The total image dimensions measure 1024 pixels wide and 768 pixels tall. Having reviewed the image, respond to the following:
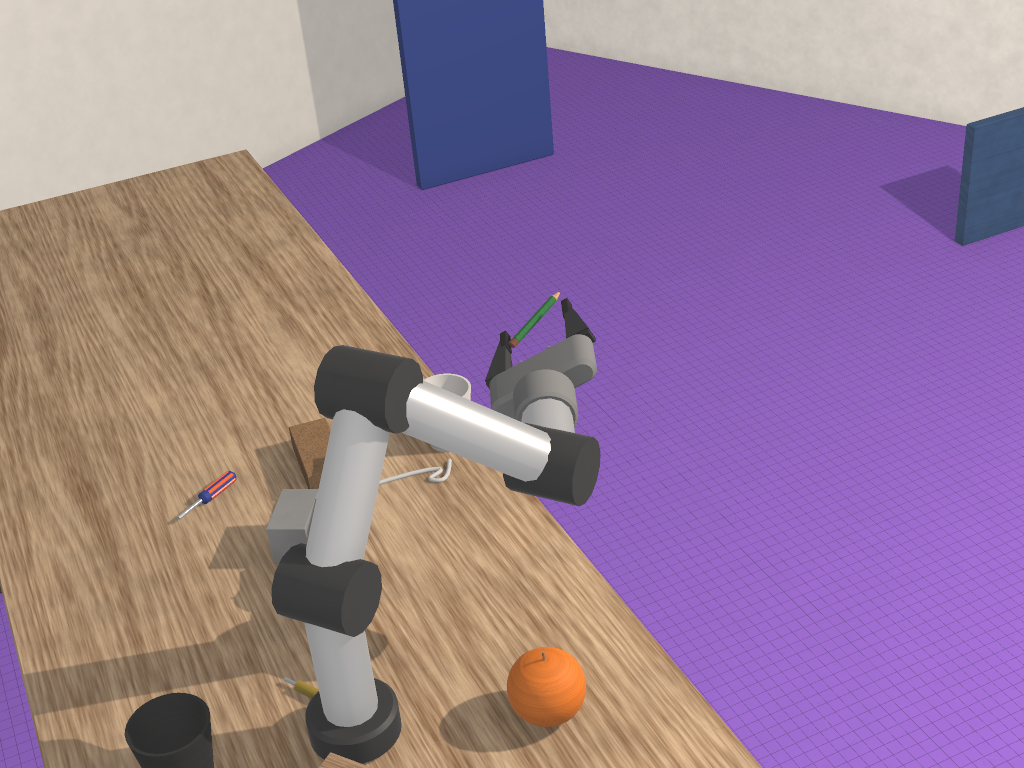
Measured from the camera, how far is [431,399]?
1.235 m

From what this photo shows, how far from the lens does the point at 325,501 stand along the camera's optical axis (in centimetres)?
120.7

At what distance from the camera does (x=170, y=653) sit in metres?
1.438

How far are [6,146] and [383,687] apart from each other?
115.60 inches

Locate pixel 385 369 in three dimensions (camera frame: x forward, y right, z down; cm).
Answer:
(119.5, -10.9, -1.2)

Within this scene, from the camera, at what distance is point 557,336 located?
351.7cm

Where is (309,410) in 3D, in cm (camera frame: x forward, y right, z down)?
(180.1, -26.2, 3.4)

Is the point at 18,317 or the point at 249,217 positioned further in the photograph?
the point at 249,217

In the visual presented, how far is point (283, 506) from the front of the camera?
5.083ft

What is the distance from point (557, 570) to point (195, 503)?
44.7cm

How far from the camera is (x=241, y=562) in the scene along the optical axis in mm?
1552

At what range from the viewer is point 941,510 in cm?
282.2

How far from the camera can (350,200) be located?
4.300 meters

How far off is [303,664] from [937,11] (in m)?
3.541

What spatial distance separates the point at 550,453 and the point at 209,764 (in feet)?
1.376

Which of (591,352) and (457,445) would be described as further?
(591,352)

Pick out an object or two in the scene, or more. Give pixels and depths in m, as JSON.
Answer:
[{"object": "pencil", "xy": [534, 320], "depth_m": 1.525}, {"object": "screwdriver", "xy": [212, 491], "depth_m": 1.647}]

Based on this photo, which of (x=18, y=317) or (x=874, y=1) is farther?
(x=874, y=1)
